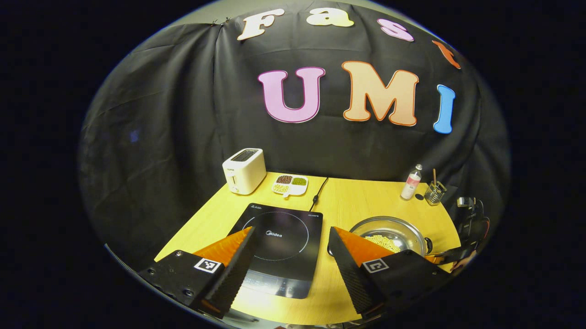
Query: Please estimate how far the pot @ (x=389, y=228) lies from the surface at (x=261, y=223). Measure in inches. A rough figure will do.
Result: ~16 in
Query: Please tell me the depth of the cooktop @ (x=279, y=237) as seen from the camera. Measure in inches. A rough figure will do.
Result: ~14 in
Query: Which is farther away in this picture, the white toaster @ (x=244, y=170) or the pot @ (x=389, y=228)?
Result: The white toaster
Query: Need to know if the surface at (x=268, y=214) is further from the camera than the surface at (x=233, y=252).
Result: Yes
Query: Looking at this photo, what's the depth of the surface at (x=220, y=214) in inches? A rough figure will do.
Result: ~19 in
Query: Please report the distance between the lens and the surface at (x=290, y=213). Measure in inches. A rough figure will do.
Result: ~18 in
Query: Depth reading at the surface at (x=363, y=70) in inches? A rough figure will do.
Result: ~16 in
